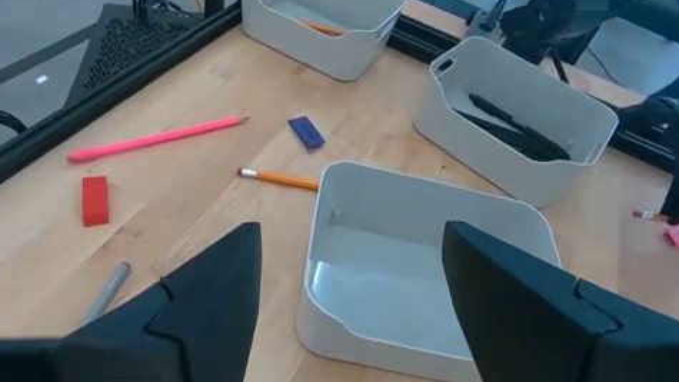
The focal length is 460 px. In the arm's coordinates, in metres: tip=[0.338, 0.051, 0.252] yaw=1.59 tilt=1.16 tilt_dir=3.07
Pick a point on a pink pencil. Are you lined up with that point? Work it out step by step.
Pink pencil: pixel (97, 152)
Going straight down, the gripper lands: below the picture
Error right in the picture: about -0.168 m
Error up in the picture: about 0.258 m
Picture right, in the arm's axes = (cos(yaw), sin(yaw)) = (cos(1.59), sin(1.59)) = (-0.019, 1.000)
Picture up, in the arm's axes = (-sin(yaw), cos(yaw)) = (-1.000, -0.019)
Move = error right * picture right + error up * picture up = -0.168 * (-0.019, 1.000) + 0.258 * (-1.000, -0.019) = (-0.255, -0.173) m
New position = tip + move = (0.338, 0.051) + (-0.255, -0.173) = (0.083, -0.122) m
Length of the move = sqrt((-0.255)^2 + (-0.173)^2) = 0.308 m
Lined up (within 0.02 m)? 0.308 >= 0.02, so no
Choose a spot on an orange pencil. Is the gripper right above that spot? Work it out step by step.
Orange pencil: pixel (249, 173)
Going straight down, the gripper lands: below the picture
Error right in the picture: about -0.023 m
Error up in the picture: about 0.259 m
Picture right, in the arm's axes = (cos(yaw), sin(yaw)) = (cos(1.59), sin(1.59)) = (-0.019, 1.000)
Picture up, in the arm's axes = (-sin(yaw), cos(yaw)) = (-1.000, -0.019)
Move = error right * picture right + error up * picture up = -0.023 * (-0.019, 1.000) + 0.259 * (-1.000, -0.019) = (-0.259, -0.028) m
New position = tip + move = (0.338, 0.051) + (-0.259, -0.028) = (0.079, 0.023) m
Length of the move = sqrt((-0.259)^2 + (-0.028)^2) = 0.261 m
Lined up (within 0.02 m)? 0.261 >= 0.02, so no
